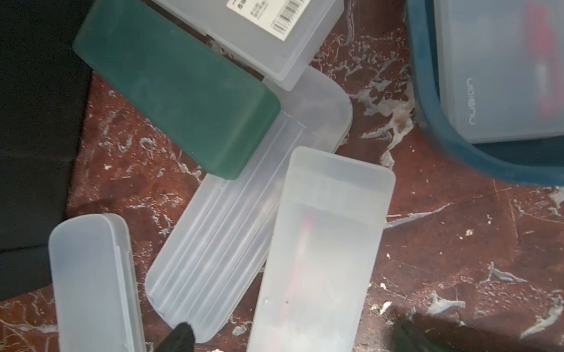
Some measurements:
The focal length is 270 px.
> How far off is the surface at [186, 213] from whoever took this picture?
~9.3 in
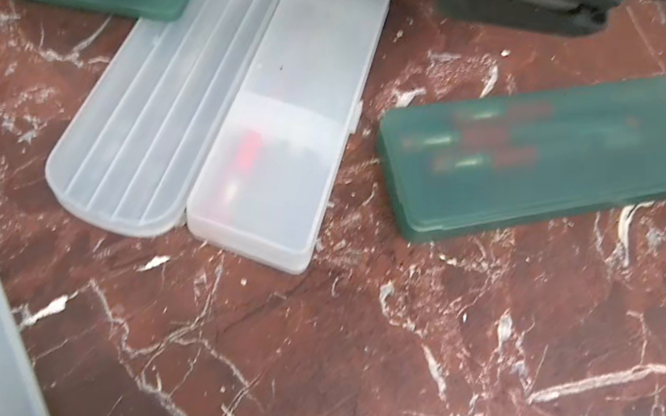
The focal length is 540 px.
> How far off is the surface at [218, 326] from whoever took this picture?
~11.0 in
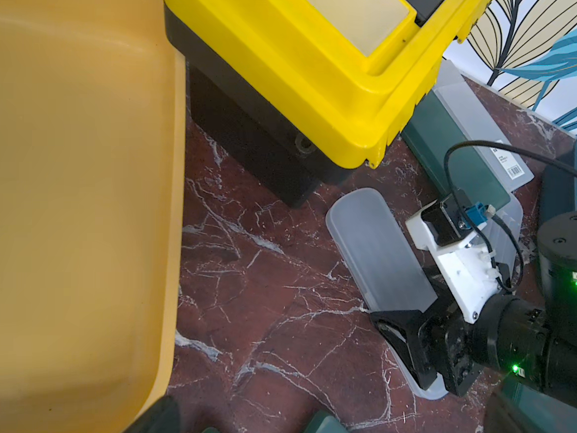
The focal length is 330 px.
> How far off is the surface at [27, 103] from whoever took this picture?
~12.5 in
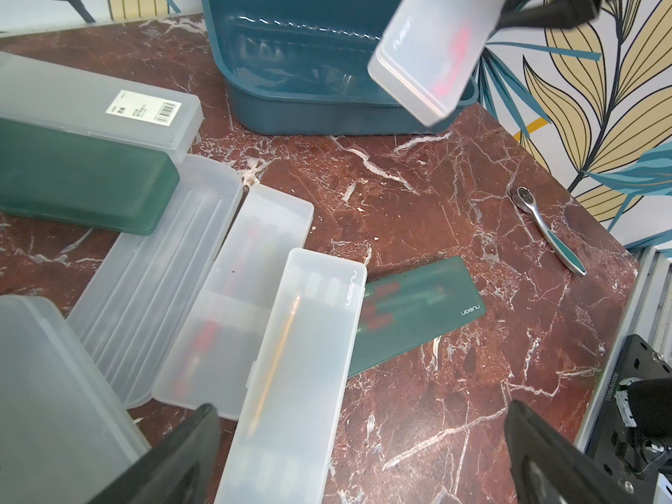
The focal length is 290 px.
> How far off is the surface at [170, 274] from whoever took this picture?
~10.8 in
